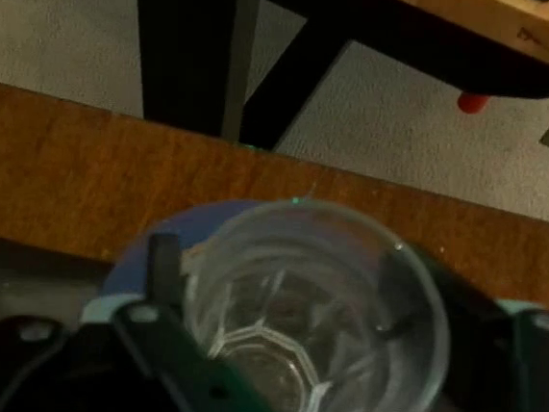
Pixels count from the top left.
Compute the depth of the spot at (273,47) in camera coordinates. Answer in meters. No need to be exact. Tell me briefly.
Looks like 1.3 meters.
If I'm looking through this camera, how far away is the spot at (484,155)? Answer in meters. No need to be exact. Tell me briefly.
1.2 meters, roughly.
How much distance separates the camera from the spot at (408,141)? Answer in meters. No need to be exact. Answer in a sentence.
It's about 1.2 meters away.
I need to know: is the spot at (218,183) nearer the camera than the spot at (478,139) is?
Yes
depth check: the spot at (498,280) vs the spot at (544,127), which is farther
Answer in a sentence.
The spot at (544,127) is further.
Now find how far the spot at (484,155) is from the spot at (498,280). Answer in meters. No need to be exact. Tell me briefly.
approx 1.0 meters
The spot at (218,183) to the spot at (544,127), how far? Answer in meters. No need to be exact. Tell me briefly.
Just about 1.1 meters.
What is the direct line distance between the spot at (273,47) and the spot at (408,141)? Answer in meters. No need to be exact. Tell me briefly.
About 0.3 meters.
